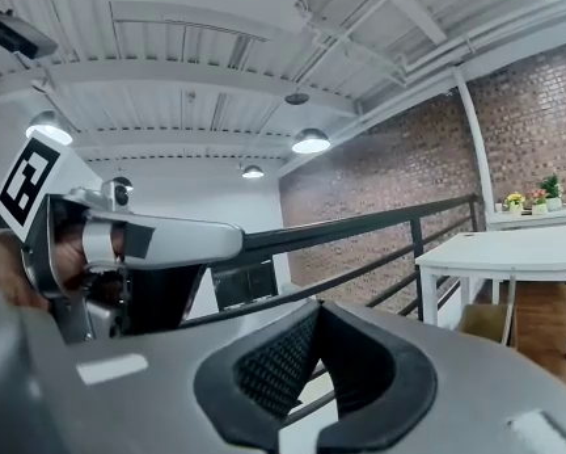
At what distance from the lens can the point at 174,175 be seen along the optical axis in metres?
4.314

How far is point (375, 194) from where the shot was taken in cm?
277.6

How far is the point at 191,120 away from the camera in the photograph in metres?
2.988

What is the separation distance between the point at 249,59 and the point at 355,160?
85.15 inches

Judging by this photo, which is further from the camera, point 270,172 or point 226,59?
point 270,172

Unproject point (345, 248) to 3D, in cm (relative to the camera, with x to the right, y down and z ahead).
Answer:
(115.6, 42.1, 358.2)

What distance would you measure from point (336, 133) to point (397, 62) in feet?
5.232

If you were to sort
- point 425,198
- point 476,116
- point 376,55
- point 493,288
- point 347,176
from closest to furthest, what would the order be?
1. point 493,288
2. point 476,116
3. point 376,55
4. point 425,198
5. point 347,176

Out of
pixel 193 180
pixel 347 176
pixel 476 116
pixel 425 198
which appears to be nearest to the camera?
pixel 476 116

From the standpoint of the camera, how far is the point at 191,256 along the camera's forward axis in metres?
0.113

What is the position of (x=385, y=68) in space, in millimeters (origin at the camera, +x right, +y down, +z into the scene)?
(1138, -1875, 1701)

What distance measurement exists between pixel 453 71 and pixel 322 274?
14.009ft

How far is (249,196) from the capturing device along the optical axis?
5.040 m

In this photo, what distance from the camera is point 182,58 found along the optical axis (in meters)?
1.734

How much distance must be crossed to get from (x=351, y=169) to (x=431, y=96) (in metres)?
1.693

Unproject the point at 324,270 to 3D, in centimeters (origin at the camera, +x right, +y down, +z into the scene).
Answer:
(89.5, 98.8, 429.7)

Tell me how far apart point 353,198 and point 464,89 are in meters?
2.290

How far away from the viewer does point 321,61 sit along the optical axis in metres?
1.706

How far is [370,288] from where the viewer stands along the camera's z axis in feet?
10.238

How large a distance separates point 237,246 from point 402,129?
290.6 centimetres

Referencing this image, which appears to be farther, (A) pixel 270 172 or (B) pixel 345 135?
(A) pixel 270 172

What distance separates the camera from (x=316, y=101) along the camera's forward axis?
7.880 ft
